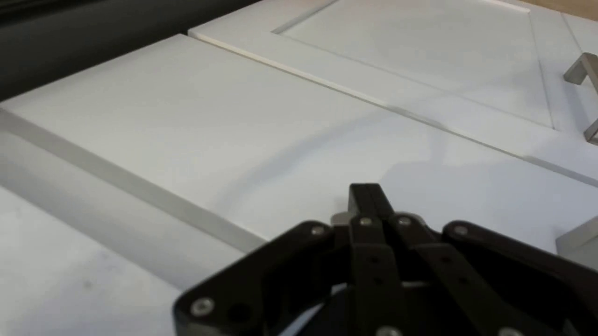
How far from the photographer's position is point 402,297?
8.1 centimetres

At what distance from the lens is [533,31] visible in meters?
0.586

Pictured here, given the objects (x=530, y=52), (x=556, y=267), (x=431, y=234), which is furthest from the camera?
(x=530, y=52)

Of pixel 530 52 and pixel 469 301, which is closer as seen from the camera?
pixel 469 301

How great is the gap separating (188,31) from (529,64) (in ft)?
1.420

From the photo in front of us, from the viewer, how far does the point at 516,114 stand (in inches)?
13.46

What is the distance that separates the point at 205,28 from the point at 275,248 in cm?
32.7

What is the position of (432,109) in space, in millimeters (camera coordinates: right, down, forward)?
(123, -56, 322)

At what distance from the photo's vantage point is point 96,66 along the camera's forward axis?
0.918 ft

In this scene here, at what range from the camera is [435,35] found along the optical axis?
1.591ft

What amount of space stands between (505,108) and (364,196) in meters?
0.277

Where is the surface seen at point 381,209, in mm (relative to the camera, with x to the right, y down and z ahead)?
(33, 17, 139)

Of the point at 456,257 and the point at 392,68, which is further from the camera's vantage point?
the point at 392,68

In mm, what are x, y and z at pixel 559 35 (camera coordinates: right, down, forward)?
(442, -229, 588)

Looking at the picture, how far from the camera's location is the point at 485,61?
17.23 inches

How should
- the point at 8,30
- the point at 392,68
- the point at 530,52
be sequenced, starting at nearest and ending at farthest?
1. the point at 8,30
2. the point at 392,68
3. the point at 530,52

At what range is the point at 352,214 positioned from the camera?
148 millimetres

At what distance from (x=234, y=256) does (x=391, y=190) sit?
0.112 m

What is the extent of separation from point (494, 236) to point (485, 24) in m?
0.572

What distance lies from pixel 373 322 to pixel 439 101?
12.03 inches

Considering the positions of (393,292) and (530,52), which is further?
(530,52)

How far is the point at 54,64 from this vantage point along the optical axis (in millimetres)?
243

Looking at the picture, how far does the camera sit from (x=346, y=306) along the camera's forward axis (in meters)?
0.088
